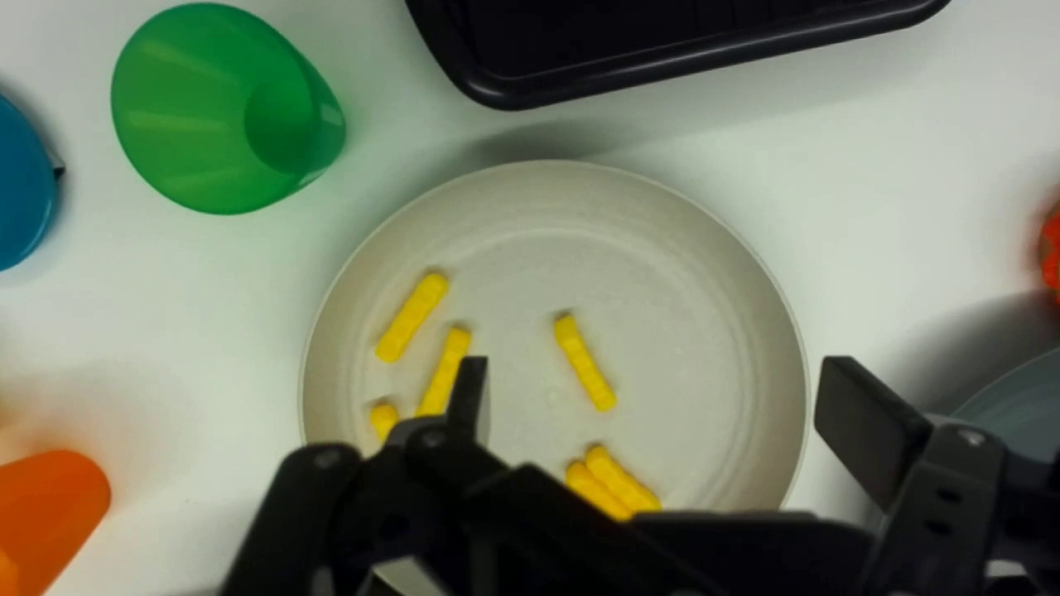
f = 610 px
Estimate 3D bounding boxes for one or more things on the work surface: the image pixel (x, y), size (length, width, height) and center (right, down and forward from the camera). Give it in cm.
green plastic cup: [212, 106]; [7.7, 7.5, 7.3]; [-12.1, -7.9, 26.9] cm

